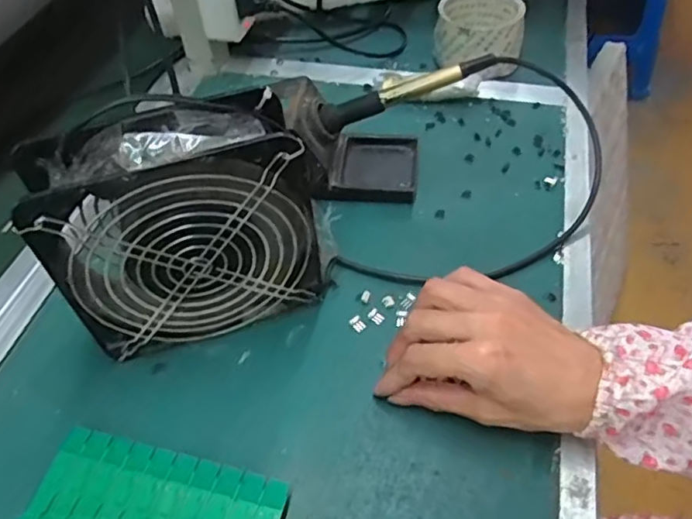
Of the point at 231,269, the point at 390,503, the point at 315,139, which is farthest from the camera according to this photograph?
the point at 315,139

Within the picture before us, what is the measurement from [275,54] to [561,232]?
0.37m

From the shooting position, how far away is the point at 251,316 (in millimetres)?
418

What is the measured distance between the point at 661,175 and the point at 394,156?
1.27 metres

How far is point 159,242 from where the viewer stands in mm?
336

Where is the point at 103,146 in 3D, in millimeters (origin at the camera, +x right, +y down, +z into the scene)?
(-131, -61, 328)

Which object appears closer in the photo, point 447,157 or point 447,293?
point 447,293

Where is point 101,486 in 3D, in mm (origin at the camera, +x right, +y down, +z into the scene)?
(-136, 127, 337)

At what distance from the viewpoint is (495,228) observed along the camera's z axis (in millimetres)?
471

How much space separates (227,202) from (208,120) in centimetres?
5.0

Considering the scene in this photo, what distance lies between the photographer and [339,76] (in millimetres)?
607

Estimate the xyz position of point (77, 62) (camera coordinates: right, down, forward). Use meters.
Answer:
(-0.280, -0.205, 0.631)

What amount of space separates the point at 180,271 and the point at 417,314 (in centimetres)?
14.2

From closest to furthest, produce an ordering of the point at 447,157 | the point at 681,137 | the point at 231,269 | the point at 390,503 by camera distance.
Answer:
1. the point at 390,503
2. the point at 231,269
3. the point at 447,157
4. the point at 681,137

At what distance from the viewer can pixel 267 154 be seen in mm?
323

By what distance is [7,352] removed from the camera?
1.359 feet

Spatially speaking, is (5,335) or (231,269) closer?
(231,269)

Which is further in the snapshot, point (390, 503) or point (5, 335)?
point (5, 335)

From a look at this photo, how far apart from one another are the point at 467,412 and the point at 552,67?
15.60 inches

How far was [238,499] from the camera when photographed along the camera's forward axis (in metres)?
0.33

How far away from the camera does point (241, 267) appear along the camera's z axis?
37.1cm

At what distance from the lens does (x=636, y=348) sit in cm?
33.1

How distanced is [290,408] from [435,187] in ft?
0.72
